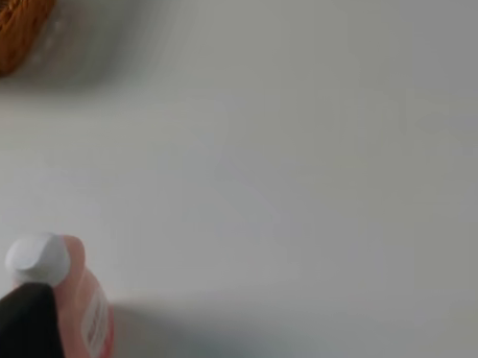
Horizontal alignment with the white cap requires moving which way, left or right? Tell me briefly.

That's left.

